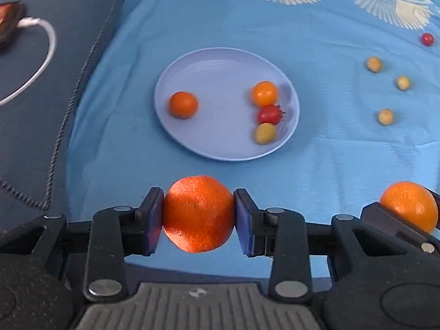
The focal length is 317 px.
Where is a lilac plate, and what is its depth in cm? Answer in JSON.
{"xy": [192, 65], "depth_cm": 46.1}
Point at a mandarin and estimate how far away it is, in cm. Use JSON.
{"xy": [199, 214], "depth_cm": 13.0}
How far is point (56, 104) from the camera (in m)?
0.340
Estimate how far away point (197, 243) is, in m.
0.131
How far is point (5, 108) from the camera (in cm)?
25.5
